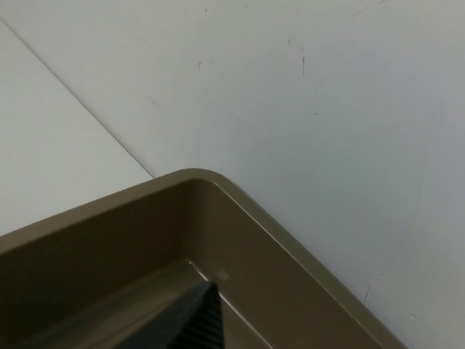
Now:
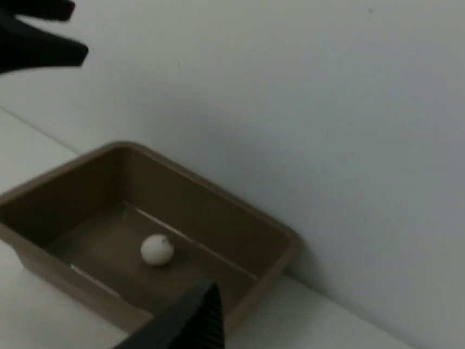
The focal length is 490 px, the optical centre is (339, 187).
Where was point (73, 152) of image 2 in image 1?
[144, 169]
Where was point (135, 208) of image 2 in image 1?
[198, 271]
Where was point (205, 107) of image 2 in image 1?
[331, 143]
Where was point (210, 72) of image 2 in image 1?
[351, 88]
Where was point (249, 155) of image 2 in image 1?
[386, 234]
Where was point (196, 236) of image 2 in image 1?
[277, 334]
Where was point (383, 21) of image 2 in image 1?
out of view
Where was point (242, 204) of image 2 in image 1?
[359, 311]
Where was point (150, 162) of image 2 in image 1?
[231, 209]
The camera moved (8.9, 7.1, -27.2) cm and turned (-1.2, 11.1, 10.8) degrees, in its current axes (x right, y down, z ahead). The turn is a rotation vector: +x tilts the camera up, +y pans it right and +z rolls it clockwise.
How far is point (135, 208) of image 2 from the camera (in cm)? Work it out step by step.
Same point in image 1: (198, 271)
Lens distortion: small
Corrected for the turn = (198, 271) rotated by (1.2, -11.1, -10.8) degrees = (108, 302)
Shift in y = 302 − 208 = 94 px
Pixels from centre = 302 − 187 = 115 px
Depth = (focal length × move down − pixels from centre × move ahead) ÷ shift = (490 × 7.1 − 115 × (-27.2)) ÷ 94 = (3479 − (-3128)) ÷ 94 = 6607 ÷ 94 = 70.3 cm
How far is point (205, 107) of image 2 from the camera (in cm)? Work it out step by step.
Same point in image 1: (331, 143)
Lens distortion: small
Corrected for the turn = (331, 143) rotated by (1.2, -11.1, -10.8) degrees = (226, 143)
Shift in y = 143 − 107 = 36 px
Pixels from centre = 143 − 187 = -44 px
Depth = (focal length × move down − pixels from centre × move ahead) ÷ shift = (490 × 7.1 − (-44) × (-27.2)) ÷ 36 = (3479 − 1196.8) ÷ 36 = 2282.2 ÷ 36 = 63.4 cm
